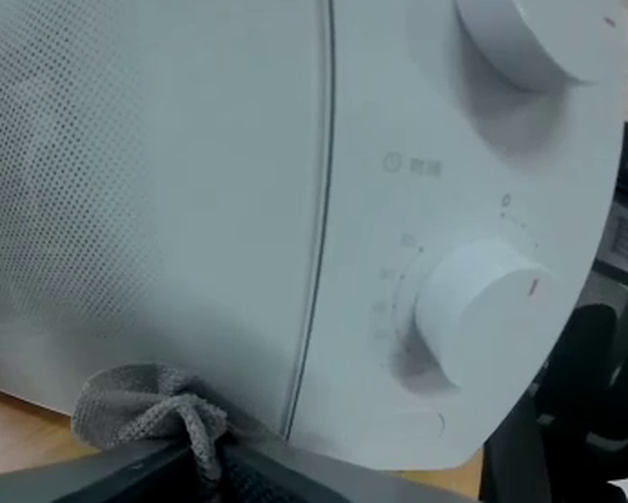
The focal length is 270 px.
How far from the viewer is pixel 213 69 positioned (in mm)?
63

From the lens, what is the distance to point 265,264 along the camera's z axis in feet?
0.265

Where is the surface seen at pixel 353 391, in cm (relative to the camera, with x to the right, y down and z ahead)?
(1.7, 5.0, 9.6)

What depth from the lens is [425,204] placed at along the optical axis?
0.262ft

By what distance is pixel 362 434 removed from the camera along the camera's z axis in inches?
4.11

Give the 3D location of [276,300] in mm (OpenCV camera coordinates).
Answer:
(-11, 15, 84)

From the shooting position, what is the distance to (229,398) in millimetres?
106

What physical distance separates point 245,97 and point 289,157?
19mm

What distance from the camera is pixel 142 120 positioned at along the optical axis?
0.209 ft

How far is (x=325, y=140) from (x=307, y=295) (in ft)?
0.143

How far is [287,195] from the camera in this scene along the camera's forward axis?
0.076 meters

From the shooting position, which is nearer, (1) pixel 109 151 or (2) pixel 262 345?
(1) pixel 109 151

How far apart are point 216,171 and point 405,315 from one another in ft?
0.232

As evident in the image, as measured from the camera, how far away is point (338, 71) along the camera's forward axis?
0.068 meters

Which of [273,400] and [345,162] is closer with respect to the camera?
[345,162]

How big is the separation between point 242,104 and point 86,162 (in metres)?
0.050

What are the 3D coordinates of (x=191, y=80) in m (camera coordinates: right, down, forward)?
(-0.028, -0.046, 0.063)

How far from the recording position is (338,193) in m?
0.077

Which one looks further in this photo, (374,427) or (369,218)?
(374,427)

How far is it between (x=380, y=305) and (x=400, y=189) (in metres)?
0.034

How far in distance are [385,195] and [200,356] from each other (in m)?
0.081
